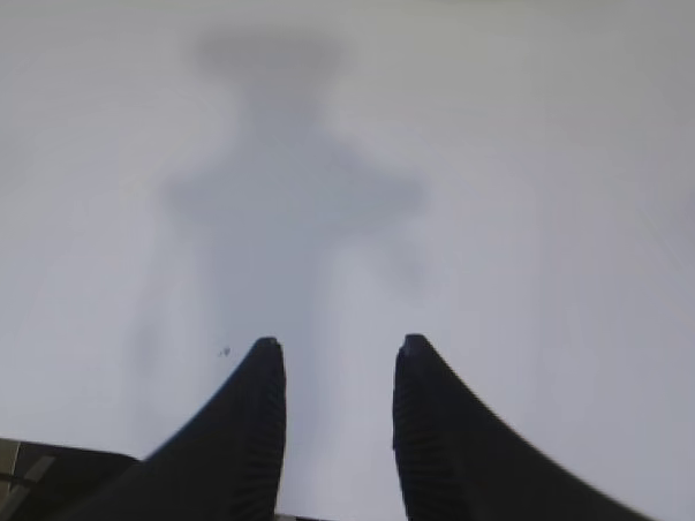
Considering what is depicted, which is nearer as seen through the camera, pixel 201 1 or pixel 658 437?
pixel 658 437

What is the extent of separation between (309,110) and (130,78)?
0.420ft

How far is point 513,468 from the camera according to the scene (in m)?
0.073

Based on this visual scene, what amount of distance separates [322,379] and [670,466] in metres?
0.222

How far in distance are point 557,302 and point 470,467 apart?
0.322 m

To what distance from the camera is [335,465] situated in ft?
1.204

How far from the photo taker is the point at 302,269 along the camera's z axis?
379 millimetres

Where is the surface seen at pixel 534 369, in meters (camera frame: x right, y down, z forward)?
(0.119, 0.069, 0.369)

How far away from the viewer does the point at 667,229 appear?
37.4cm

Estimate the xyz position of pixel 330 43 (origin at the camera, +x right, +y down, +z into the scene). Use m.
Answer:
(-0.012, -0.153, 0.393)

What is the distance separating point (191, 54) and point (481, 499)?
1.284ft

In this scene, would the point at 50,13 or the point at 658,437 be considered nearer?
the point at 658,437

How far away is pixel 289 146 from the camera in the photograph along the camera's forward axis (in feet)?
1.269

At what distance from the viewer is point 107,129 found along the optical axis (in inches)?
15.38

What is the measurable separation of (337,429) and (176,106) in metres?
0.244

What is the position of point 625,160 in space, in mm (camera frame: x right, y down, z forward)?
(185, -67, 379)

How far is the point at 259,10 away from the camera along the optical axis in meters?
0.396

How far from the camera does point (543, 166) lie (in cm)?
38.0

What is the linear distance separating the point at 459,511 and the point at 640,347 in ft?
1.139

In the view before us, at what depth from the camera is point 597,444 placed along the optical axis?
14.32 inches
